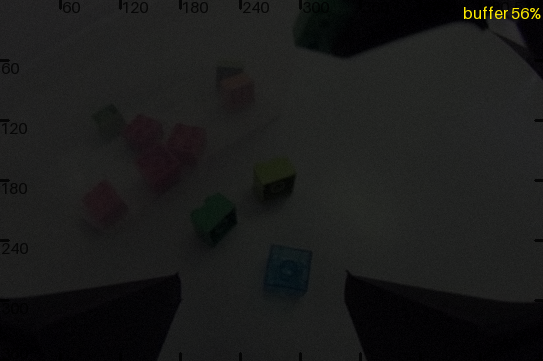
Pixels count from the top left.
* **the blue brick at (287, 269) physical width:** 3 cm
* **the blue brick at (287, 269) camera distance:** 22 cm
